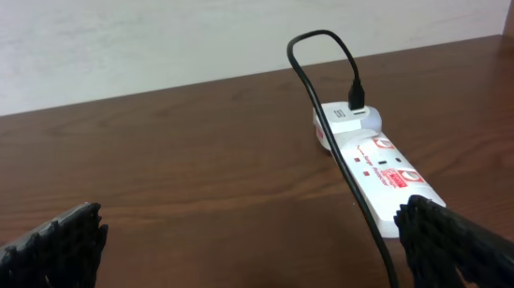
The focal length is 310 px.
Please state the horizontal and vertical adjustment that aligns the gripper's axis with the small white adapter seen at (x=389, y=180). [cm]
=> 14.0cm right, 10.3cm down
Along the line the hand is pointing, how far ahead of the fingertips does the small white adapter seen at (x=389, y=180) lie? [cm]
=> 16.7cm
